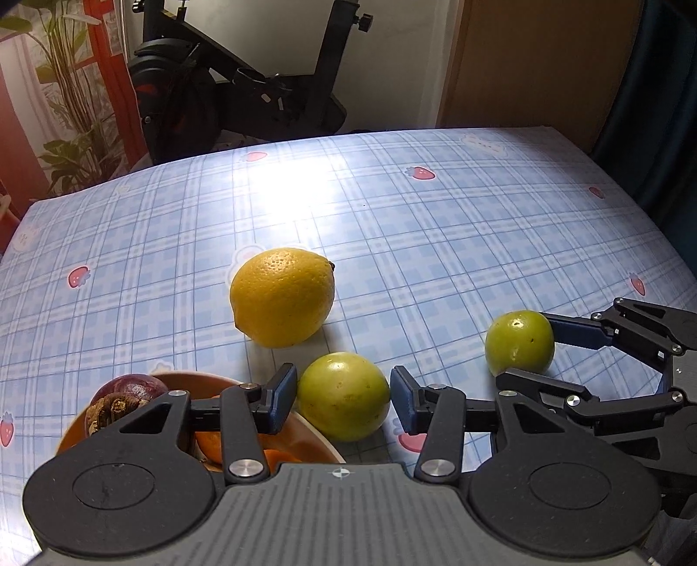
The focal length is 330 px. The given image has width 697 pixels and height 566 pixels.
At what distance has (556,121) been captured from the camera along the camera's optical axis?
43.5cm

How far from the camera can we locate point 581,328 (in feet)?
0.528

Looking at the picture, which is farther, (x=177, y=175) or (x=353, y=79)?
(x=353, y=79)

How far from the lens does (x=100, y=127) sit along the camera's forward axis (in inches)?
24.50

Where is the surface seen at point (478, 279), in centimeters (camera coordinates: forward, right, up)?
(23.6, 10.8, 1.2)

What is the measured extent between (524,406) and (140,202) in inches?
14.10

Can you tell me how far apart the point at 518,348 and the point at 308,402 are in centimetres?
11.9

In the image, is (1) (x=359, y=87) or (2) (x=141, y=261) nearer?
(2) (x=141, y=261)

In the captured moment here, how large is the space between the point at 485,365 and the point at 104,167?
1.003 meters

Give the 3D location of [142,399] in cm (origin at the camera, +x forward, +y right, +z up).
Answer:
(12.3, -9.1, -4.8)

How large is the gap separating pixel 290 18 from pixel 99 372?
1173 mm

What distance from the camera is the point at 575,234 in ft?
0.898

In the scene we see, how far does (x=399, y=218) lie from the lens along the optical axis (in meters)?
0.271

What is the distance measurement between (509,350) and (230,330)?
17.5cm

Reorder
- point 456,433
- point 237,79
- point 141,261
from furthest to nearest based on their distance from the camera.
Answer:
1. point 237,79
2. point 141,261
3. point 456,433

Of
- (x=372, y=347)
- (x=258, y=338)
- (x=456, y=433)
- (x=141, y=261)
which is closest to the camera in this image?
(x=456, y=433)

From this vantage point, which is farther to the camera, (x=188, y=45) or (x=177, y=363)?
(x=188, y=45)

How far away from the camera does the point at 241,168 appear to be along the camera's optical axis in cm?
31.4

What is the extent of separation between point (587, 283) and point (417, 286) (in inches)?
6.83

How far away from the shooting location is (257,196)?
28.5 centimetres

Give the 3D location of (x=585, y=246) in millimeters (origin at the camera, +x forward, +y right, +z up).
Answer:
(264, 255, 50)

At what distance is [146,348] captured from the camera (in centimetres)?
19.5

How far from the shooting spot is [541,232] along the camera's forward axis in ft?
0.889
